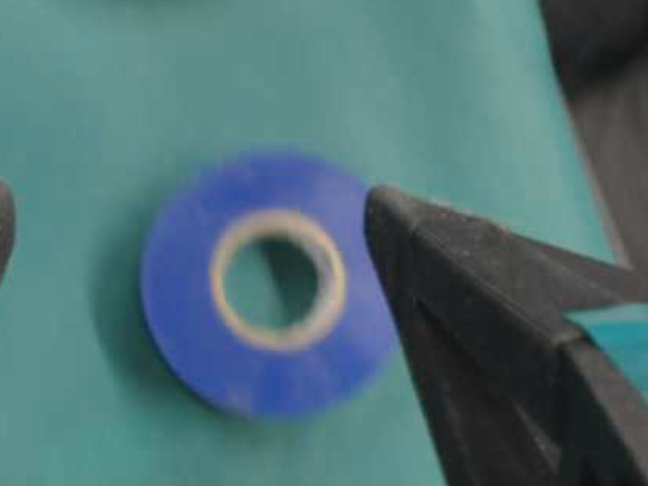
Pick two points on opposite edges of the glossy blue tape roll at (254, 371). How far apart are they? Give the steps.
Physical span ~ 7.0 cm
Opposite edges: (237, 161), (289, 414)
Span in the image = sqrt((289 - 237)**2 + (414 - 161)**2) = 258 px
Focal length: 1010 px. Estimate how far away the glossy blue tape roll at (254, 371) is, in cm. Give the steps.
Depth = focal length * physical span / span in the image = 1010 * 7.0 / 258 = 27.4 cm
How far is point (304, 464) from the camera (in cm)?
28.4
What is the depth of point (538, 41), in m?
0.326
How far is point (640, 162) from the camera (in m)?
0.641
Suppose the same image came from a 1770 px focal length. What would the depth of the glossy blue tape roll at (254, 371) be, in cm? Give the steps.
Depth = focal length * physical span / span in the image = 1770 * 7.0 / 258 = 48.0 cm
